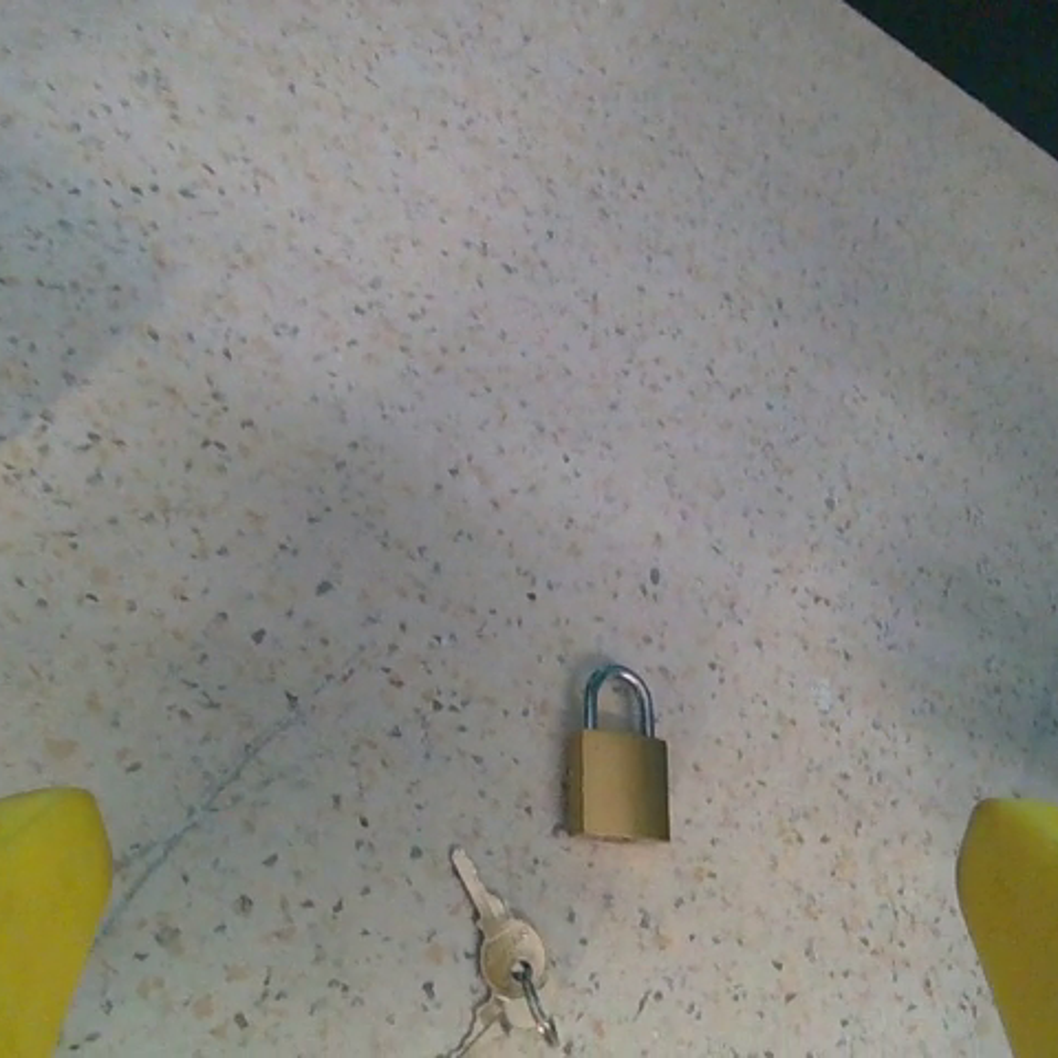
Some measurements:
Before I go further, how long is the small brass padlock?
Options: 0.096 m | 0.044 m
0.044 m
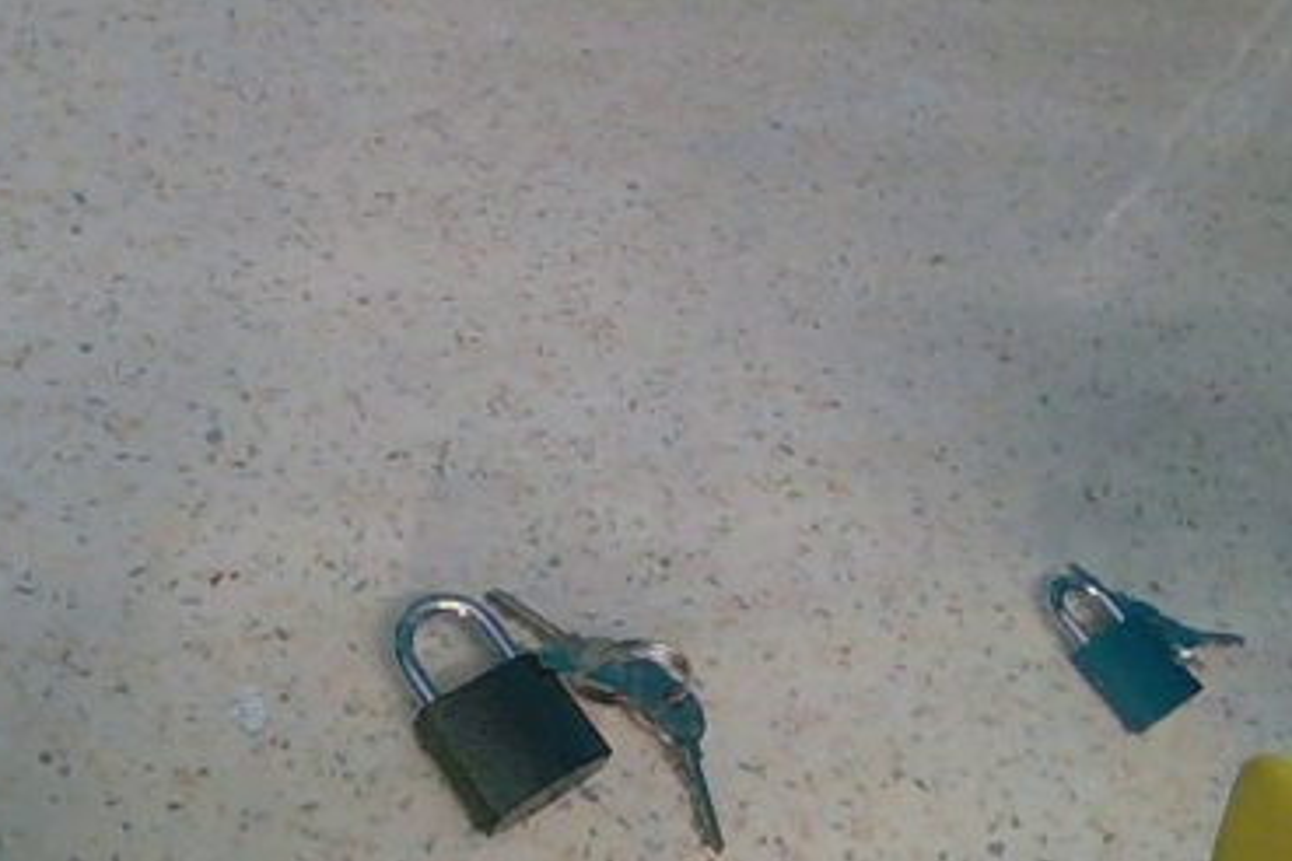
Before I go further, how long is the padlock at pixel (509, 740)?
Options: 0.242 m | 0.052 m | 0.024 m | 0.113 m
0.052 m
